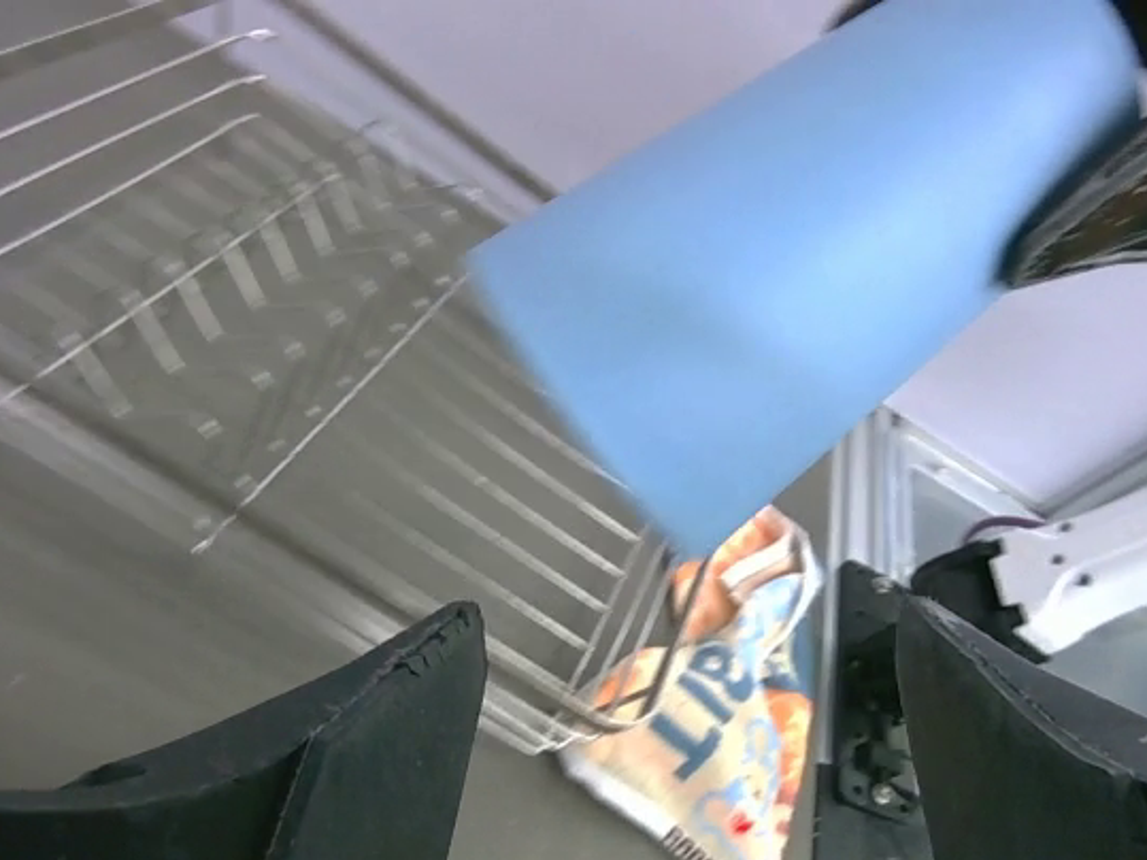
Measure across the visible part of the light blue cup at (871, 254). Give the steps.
Real size ≈ 6.6 cm
Opposite edges: (742, 90), (941, 343)
Size in pixels = √((941 - 742)² + (343 - 90)²) = 322 px
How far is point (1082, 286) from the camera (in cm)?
67.6
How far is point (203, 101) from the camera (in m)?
0.549
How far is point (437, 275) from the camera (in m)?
0.587
